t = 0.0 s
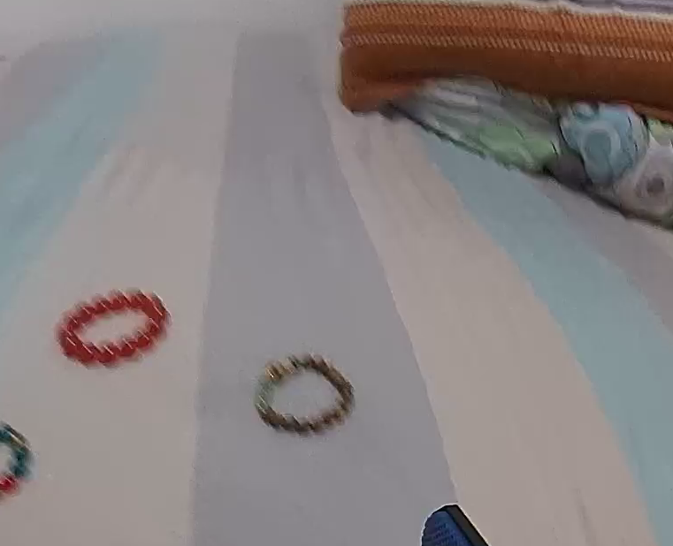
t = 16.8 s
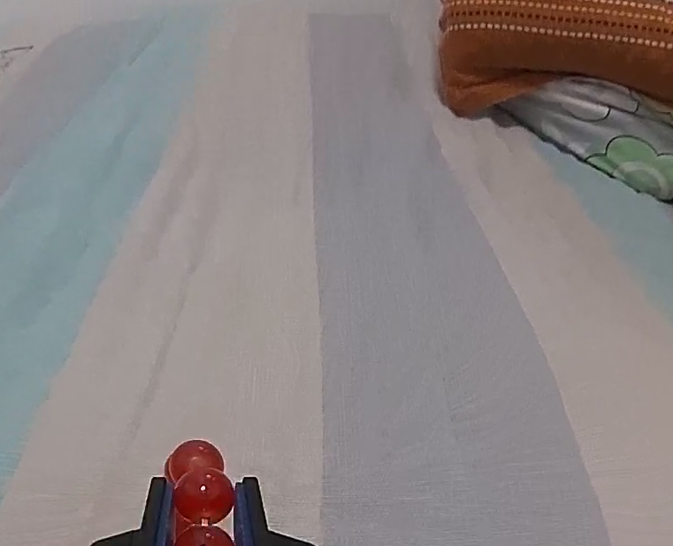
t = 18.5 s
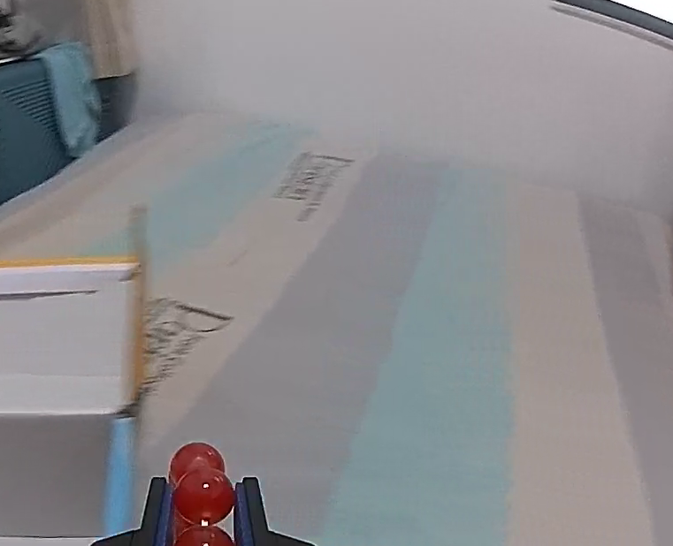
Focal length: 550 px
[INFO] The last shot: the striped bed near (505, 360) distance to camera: 603 millimeters.
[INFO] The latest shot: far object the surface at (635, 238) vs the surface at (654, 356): The surface at (635, 238).
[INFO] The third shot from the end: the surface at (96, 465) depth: 260 millimeters.
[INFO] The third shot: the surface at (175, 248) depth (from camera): 751 millimeters.
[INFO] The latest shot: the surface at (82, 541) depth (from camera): 312 millimeters.
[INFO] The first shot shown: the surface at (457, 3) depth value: 739 millimeters.
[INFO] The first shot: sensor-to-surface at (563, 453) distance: 327 millimeters.
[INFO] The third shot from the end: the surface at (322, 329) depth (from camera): 389 millimeters.
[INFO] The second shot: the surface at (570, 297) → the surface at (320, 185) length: 235 millimeters.
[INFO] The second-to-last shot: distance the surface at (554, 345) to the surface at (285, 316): 180 millimeters.
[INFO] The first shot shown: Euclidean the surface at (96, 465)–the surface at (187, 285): 178 millimeters.
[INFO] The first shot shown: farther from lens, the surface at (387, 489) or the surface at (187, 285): The surface at (187, 285).
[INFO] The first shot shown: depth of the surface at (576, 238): 620 millimeters.
